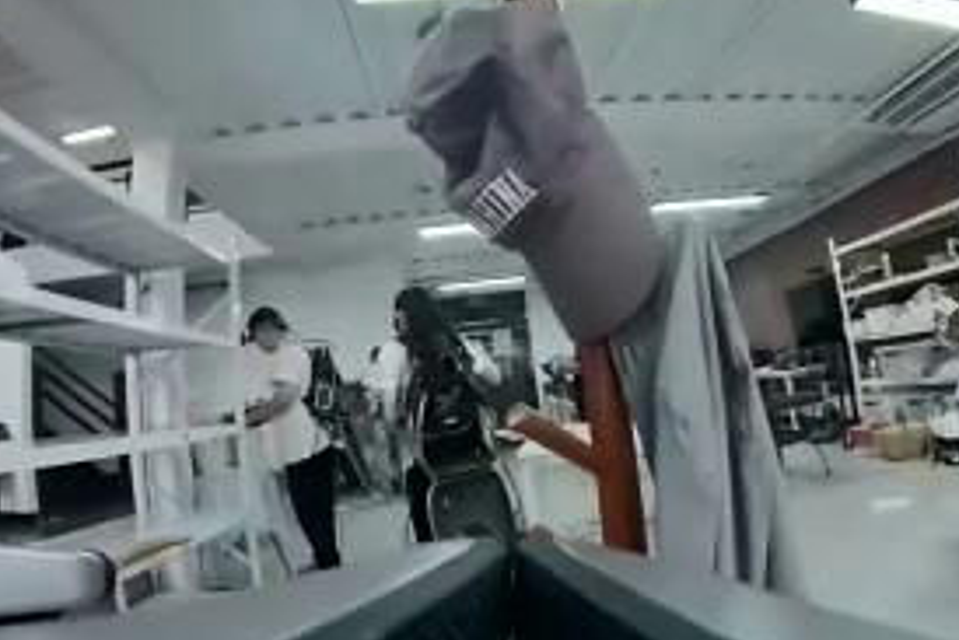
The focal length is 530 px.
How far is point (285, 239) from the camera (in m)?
4.648
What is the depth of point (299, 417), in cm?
285.7
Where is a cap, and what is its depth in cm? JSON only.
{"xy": [544, 180], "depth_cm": 33.9}
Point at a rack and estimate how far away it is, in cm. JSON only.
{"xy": [869, 274], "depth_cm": 439.7}
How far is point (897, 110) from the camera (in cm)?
361.0
